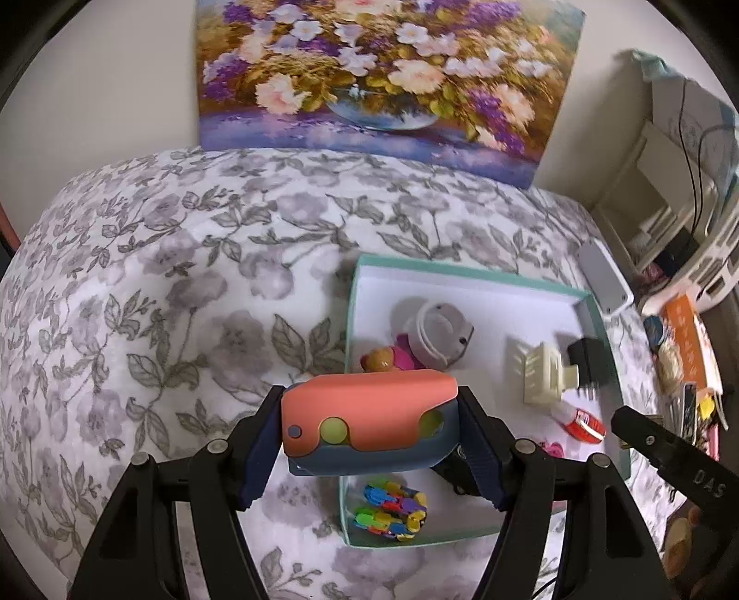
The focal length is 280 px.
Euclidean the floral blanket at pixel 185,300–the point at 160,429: 127 mm
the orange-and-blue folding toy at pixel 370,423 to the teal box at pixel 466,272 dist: 208 mm
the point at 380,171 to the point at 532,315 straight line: 286 mm
